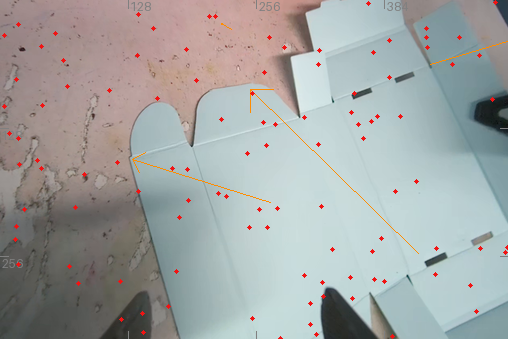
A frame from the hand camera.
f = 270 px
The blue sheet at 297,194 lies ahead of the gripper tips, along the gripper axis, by 11.4 centimeters.
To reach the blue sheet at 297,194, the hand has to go right.
